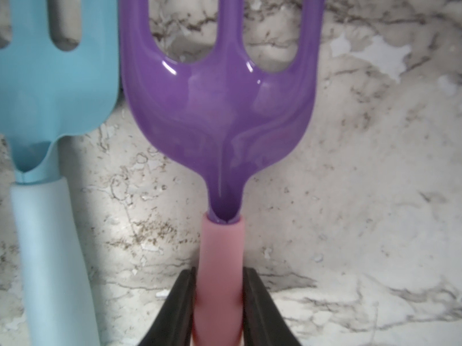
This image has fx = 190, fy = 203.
How far off is the light blue handle at (x=56, y=285) from whoever took this picture? Answer: Approximately 8.0 cm.
Looking at the image, does the light blue handle at (x=56, y=285) sit to the right of the end effector? Reply YES or NO. Answer: NO.
